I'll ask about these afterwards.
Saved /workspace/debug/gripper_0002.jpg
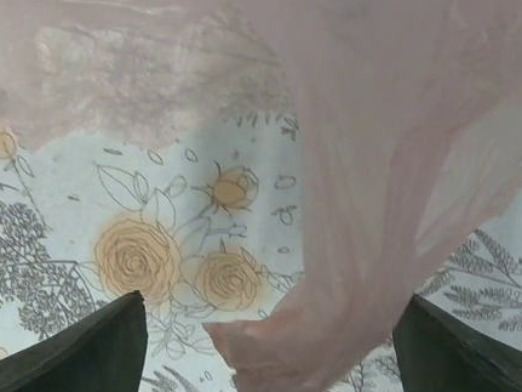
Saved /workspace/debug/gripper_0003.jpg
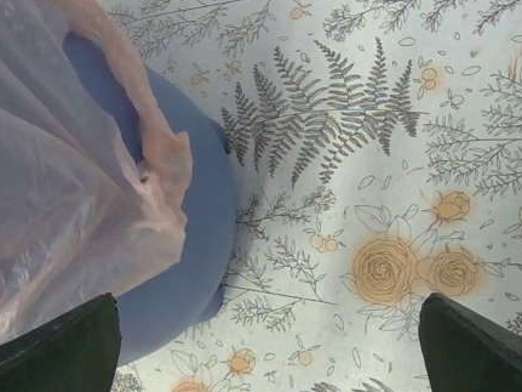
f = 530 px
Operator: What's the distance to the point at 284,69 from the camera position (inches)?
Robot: 14.7
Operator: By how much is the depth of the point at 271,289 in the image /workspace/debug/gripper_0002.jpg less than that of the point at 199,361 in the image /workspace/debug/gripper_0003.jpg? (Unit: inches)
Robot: 6.0
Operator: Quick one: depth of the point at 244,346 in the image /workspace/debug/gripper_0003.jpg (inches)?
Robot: 14.0
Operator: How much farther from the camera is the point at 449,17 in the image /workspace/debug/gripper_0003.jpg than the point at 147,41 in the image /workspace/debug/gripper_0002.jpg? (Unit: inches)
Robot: 4.7
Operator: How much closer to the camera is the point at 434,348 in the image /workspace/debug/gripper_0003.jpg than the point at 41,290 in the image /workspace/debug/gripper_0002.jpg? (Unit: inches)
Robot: 4.3
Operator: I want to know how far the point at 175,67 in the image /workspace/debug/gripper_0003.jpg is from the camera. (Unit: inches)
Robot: 16.4
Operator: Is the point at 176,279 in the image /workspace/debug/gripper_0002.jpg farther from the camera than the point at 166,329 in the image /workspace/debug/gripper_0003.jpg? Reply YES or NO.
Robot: NO.
